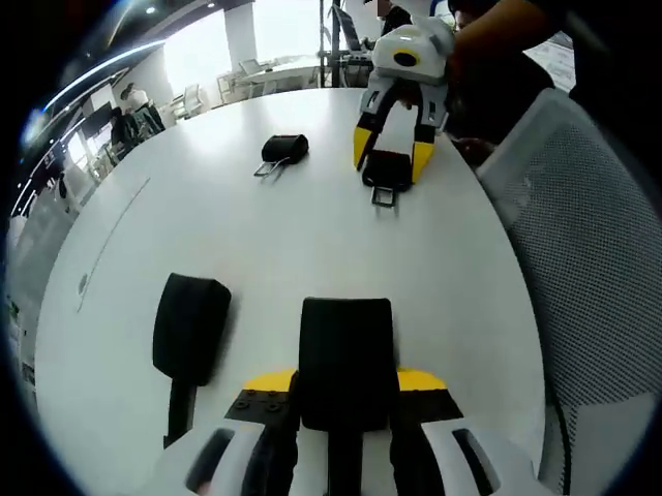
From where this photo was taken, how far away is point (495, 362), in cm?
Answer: 11.8
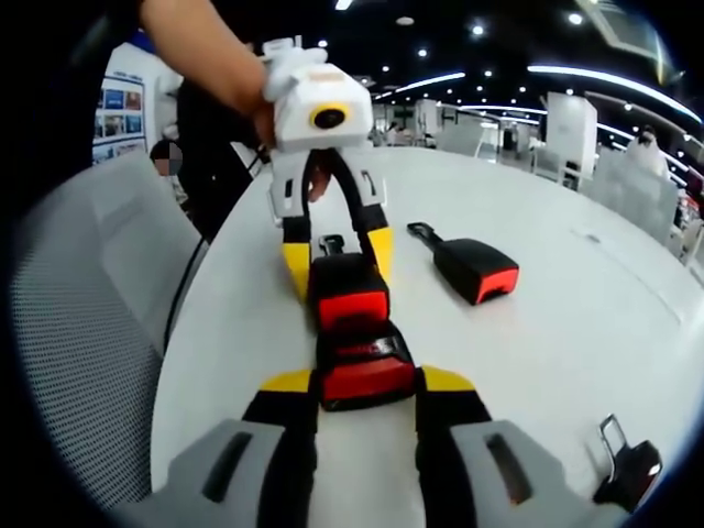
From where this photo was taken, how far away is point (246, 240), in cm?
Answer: 29.8
